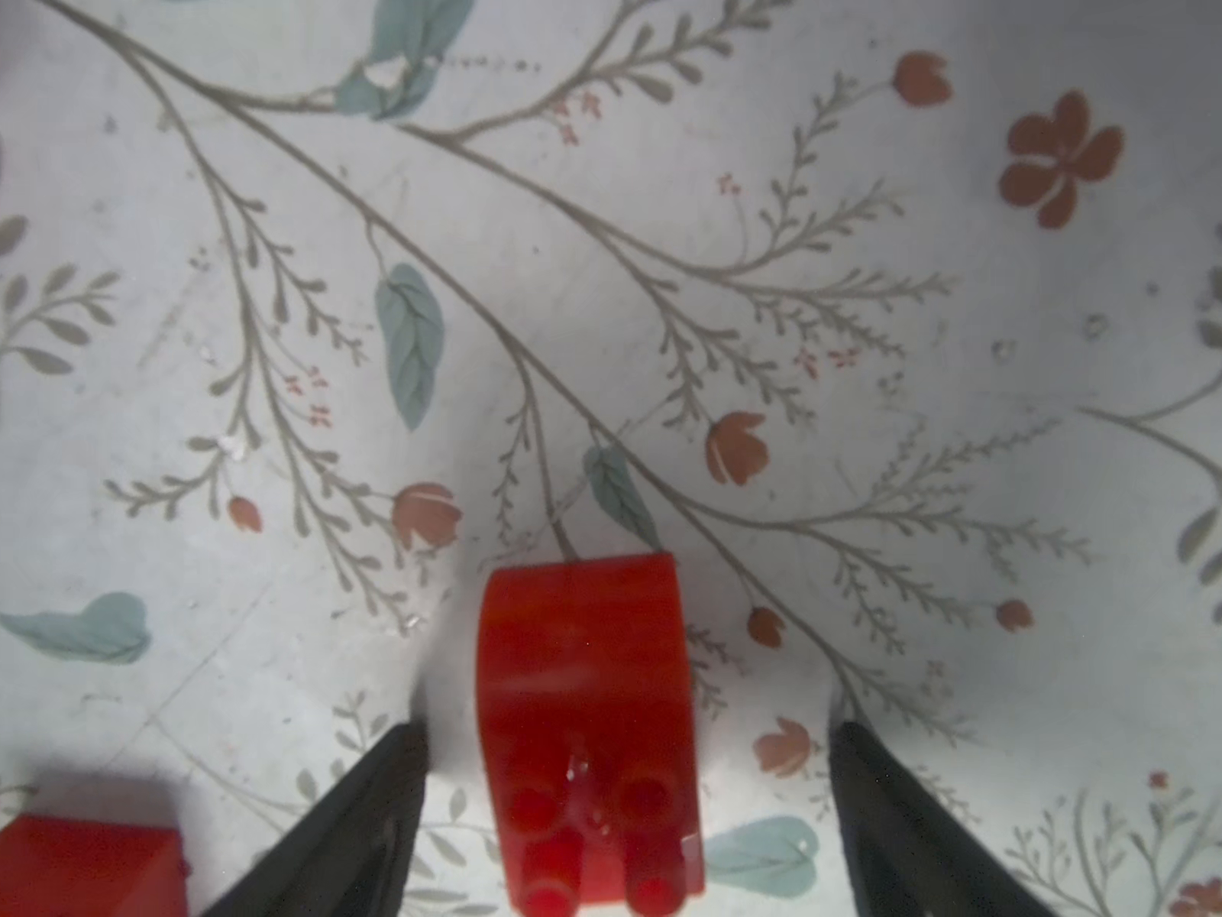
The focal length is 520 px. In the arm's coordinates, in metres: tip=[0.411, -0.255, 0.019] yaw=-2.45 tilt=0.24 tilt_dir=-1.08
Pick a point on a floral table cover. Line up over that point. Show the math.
Floral table cover: at (871, 303)
Going straight down, the gripper lands at: (622, 748)
Error right in the image ≈ 0.039 m
Error up in the image ≈ 0.074 m
Image right, in the arm's axes = (cos(yaw), sin(yaw)) = (cos(-2.45), sin(-2.45)) = (-0.770, -0.638)
Image up, in the arm's axes = (-sin(yaw), cos(yaw)) = (0.638, -0.770)
Move = error right × image right + error up × image up = 0.039 × (-0.770, -0.638) + 0.074 × (0.638, -0.770) = (0.017, -0.082) m
New position = tip + move = (0.411, -0.255) + (0.017, -0.082) = (0.428, -0.337) m
Distance to move = √(0.017² + (-0.082)²) = 0.084 m
Lined up already (within 0.02 m)? 0.084 ≥ 0.02, so no
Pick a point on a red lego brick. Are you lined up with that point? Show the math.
Red lego brick: at (580, 654)
Going straight down, the gripper lands at: (622, 748)
Error right in the image ≈ -0.007 m
Error up in the image ≈ 0.026 m
Image right, in the arm's axes = (cos(yaw), sin(yaw)) = (cos(-2.45), sin(-2.45)) = (-0.770, -0.638)
Image up, in the arm's axes = (-sin(yaw), cos(yaw)) = (0.638, -0.770)
Move = error right × image right + error up × image up = -0.007 × (-0.770, -0.638) + 0.026 × (0.638, -0.770) = (0.022, -0.016) m
New position = tip + move = (0.411, -0.255) + (0.022, -0.016) = (0.433, -0.271) m
Distance to move = √(0.022² + (-0.016)²) = 0.027 m
Lined up (within 0.02 m)? 0.027 ≥ 0.02, so no
